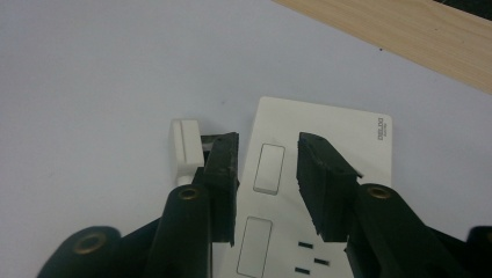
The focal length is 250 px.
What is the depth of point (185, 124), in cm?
15.4
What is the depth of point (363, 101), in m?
0.19
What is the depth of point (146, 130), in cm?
19.2
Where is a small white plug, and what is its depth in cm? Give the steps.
Position in the image: (185, 146)
Opposite edges: (173, 153), (202, 150)
Apparent size = √((202 − 173)² + (153 − 150)²) = 29 px
Real size ≈ 1.7 cm
Distance = focal length × real size / apparent size = 250 × 1.7 / 29 = 14.7 cm
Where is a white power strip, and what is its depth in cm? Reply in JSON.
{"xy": [325, 129], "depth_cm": 15.5}
